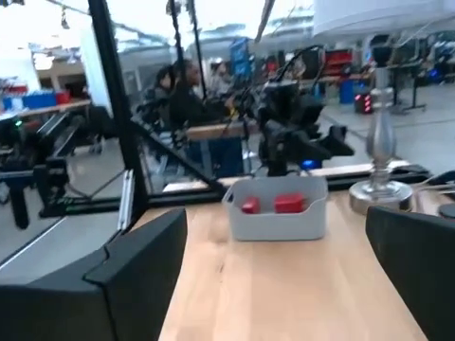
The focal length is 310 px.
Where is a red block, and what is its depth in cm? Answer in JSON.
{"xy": [289, 202], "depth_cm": 59.5}
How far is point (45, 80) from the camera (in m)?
4.454
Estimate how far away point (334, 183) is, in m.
0.781
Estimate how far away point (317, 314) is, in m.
0.395
